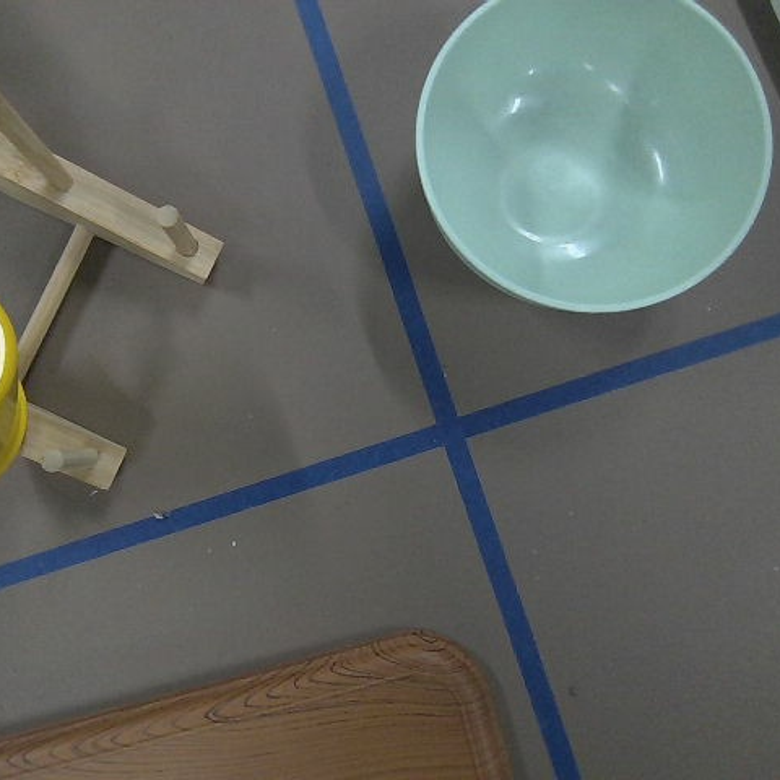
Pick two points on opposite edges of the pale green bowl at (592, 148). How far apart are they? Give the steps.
Physical size ≈ 13.2 cm
Edge pixels: (416, 156), (771, 156)
Apparent size = 771 - 416 = 355 px
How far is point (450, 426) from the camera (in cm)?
33.6
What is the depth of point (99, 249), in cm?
34.6
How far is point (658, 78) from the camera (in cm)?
30.6
